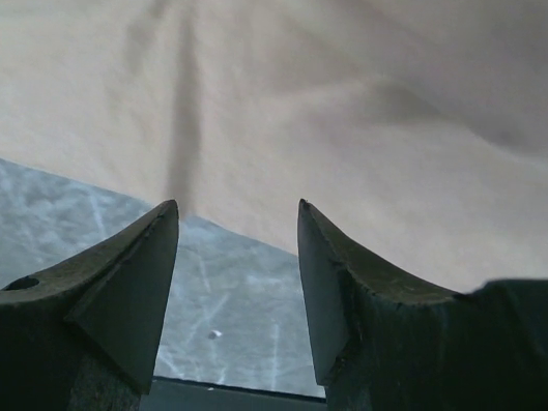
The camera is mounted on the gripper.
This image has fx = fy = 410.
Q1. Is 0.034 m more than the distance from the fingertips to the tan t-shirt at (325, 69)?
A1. nope

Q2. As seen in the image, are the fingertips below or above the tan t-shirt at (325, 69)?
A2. below

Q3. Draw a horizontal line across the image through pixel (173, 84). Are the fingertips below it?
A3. yep

